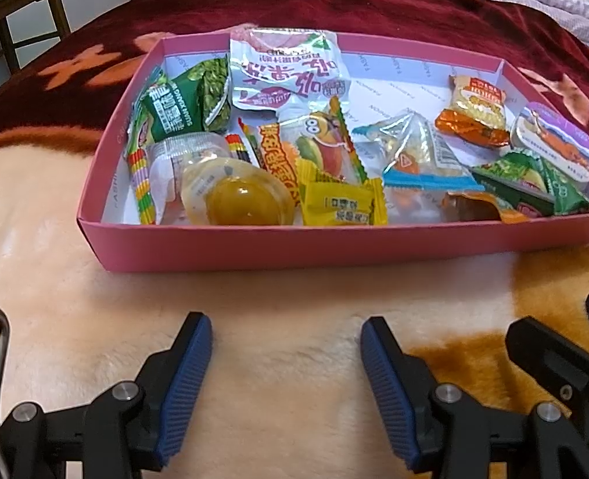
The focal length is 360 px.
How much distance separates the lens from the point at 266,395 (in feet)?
0.357

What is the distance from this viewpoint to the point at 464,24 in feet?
1.569

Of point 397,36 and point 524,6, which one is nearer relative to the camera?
point 397,36

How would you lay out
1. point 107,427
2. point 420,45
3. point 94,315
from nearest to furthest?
point 107,427
point 94,315
point 420,45

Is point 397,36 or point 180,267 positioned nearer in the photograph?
point 180,267

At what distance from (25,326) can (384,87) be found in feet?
0.853

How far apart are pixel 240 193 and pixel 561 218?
0.455ft

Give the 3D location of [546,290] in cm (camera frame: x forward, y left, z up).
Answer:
(14.0, -12.3, -2.5)

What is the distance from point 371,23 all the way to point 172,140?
348 mm

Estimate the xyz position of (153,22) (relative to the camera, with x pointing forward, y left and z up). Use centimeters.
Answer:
(36.0, 17.4, 27.0)

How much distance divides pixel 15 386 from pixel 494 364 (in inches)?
7.34

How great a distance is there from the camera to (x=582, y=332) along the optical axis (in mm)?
125

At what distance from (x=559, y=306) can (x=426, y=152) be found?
0.329 feet

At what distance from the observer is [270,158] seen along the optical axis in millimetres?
142

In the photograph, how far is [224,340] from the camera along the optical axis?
120 millimetres

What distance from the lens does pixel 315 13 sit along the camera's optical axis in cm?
36.6

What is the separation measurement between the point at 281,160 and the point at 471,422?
115 millimetres

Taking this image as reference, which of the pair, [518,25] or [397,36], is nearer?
[397,36]

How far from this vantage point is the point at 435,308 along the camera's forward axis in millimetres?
132

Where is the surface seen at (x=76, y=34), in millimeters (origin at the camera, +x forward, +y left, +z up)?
(367, 302, 286)

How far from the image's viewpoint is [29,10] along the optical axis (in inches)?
40.35

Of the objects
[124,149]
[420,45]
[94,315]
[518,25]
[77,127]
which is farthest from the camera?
[518,25]

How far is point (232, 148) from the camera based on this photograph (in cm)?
14.5
